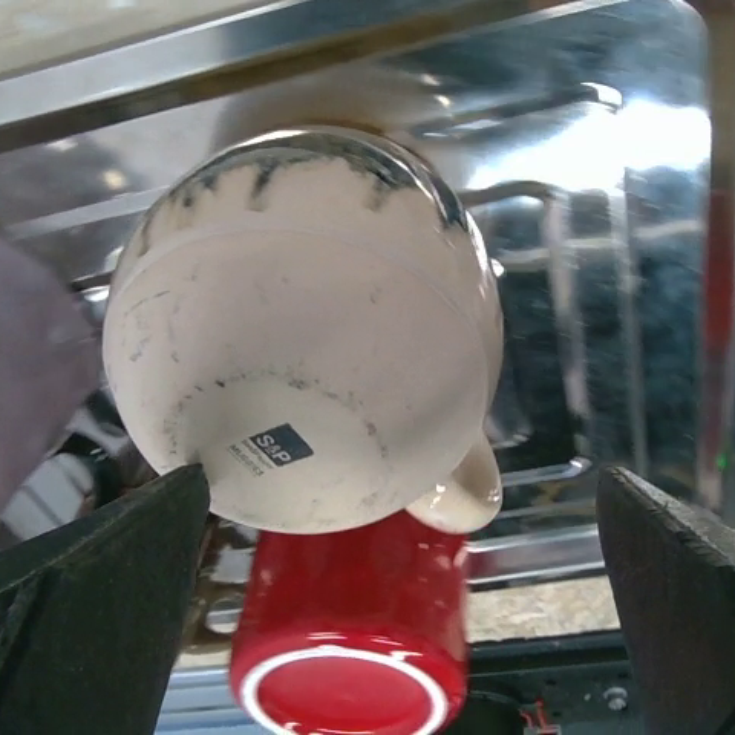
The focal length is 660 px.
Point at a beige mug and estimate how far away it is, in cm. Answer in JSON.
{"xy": [303, 325], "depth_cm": 12.7}
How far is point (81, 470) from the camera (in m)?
0.26
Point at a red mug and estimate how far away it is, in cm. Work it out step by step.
Location: (348, 665)
Opposite edges: (239, 623), (463, 623)
Size in the image = 463 − 239 = 224 px
Actual size ≈ 7.6 cm
Depth = focal length × actual size / size in the image = 660 × 7.6 / 224 = 22.4 cm
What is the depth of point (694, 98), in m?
0.18
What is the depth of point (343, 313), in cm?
12.8
